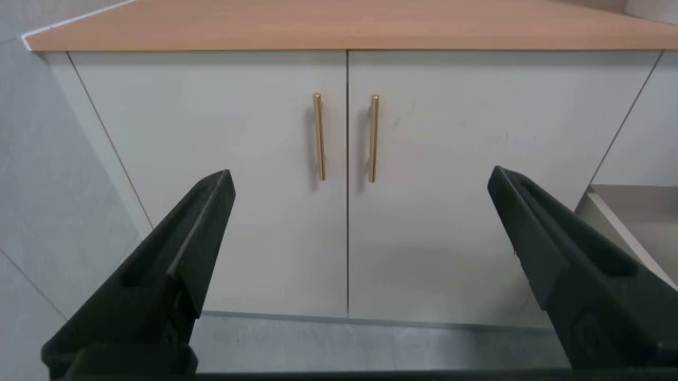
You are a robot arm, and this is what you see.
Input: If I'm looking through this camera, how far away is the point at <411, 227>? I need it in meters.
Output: 0.646 m
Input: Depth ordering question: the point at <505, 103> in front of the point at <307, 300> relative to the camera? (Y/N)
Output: Y
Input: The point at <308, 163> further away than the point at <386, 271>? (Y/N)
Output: N
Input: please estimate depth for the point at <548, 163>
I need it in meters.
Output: 0.541 m
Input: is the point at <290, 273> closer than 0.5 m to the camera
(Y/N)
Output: N
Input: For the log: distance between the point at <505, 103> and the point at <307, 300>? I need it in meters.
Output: 0.590 m
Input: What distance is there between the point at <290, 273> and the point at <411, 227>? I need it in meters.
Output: 0.286 m
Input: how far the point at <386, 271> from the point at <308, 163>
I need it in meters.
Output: 0.309 m
